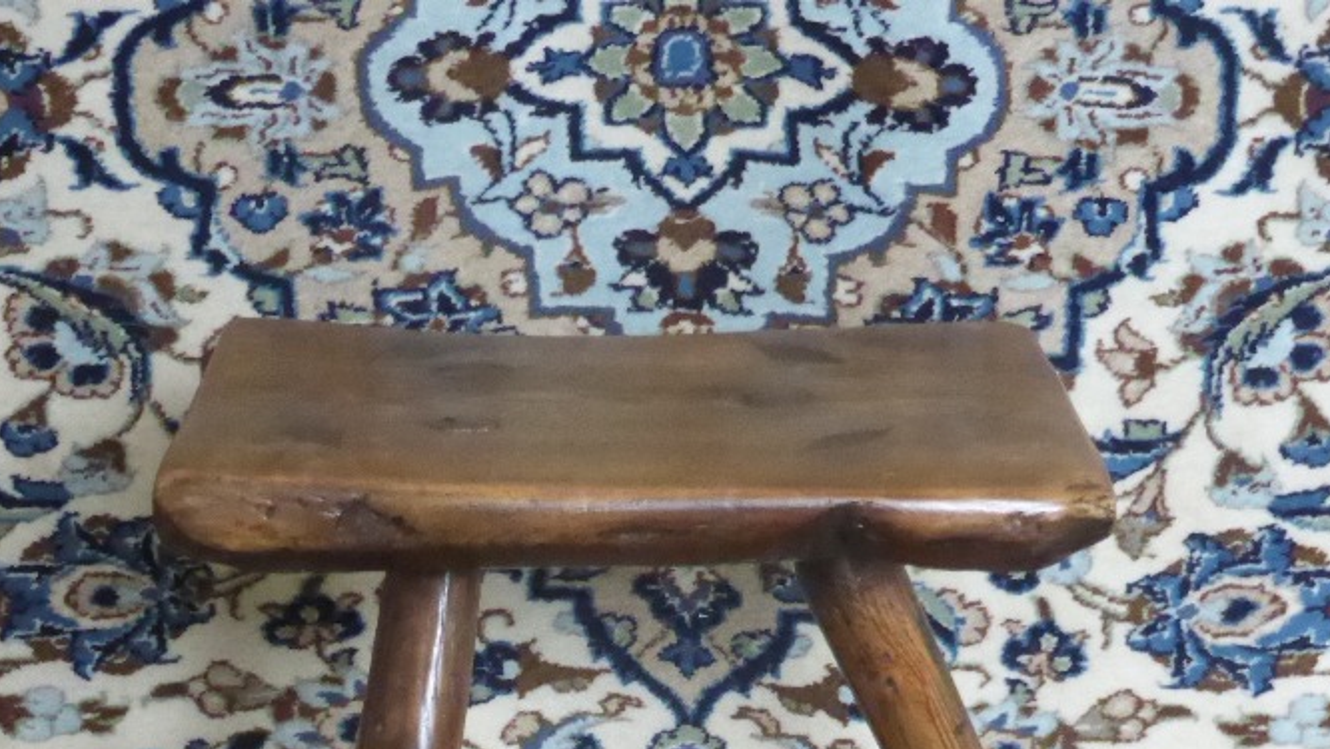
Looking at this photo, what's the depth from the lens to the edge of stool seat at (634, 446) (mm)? 1056 mm
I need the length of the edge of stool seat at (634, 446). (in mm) 310 mm
